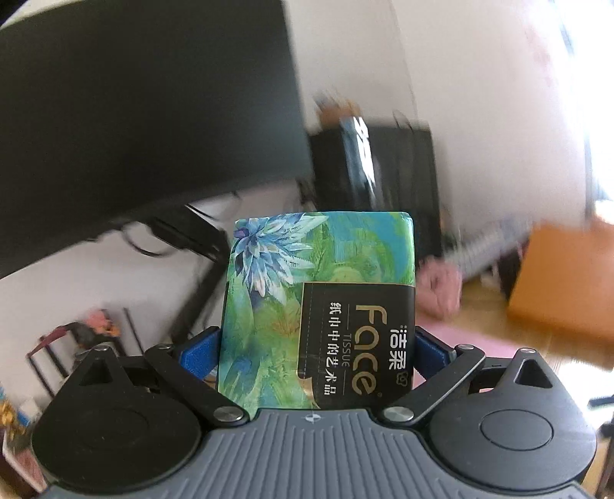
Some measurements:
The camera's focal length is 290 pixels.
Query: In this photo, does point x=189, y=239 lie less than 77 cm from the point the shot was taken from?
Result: yes
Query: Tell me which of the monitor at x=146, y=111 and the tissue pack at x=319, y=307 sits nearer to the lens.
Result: tissue pack
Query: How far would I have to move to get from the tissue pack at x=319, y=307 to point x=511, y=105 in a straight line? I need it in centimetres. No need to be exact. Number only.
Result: 99
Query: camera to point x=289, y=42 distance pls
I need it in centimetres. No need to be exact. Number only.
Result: 36
